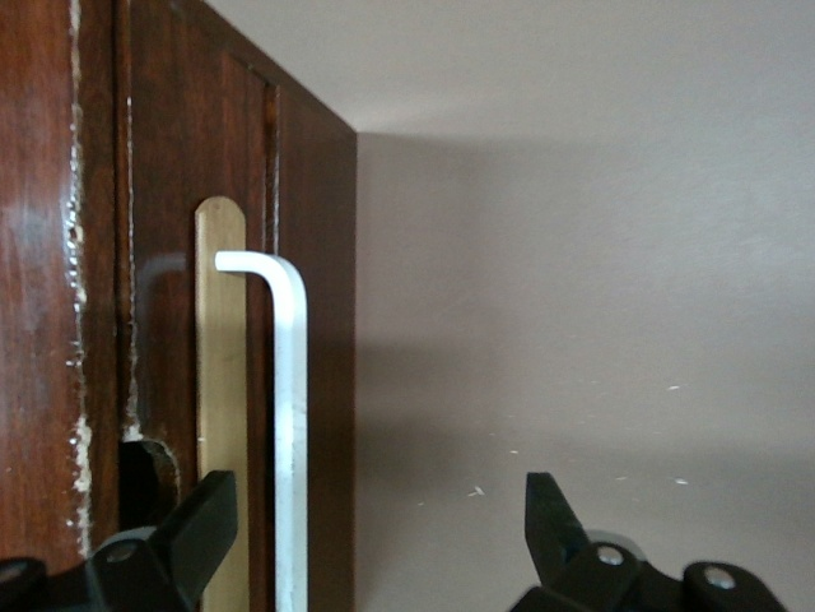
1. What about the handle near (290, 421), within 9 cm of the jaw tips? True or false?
True.
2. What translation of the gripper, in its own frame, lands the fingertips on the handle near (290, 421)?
Left 3.3 cm, up 2.2 cm, forward 1.3 cm.
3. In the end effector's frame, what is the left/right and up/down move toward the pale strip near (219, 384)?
Left 5.9 cm, up 3.4 cm.
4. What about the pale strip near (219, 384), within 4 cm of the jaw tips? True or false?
False.
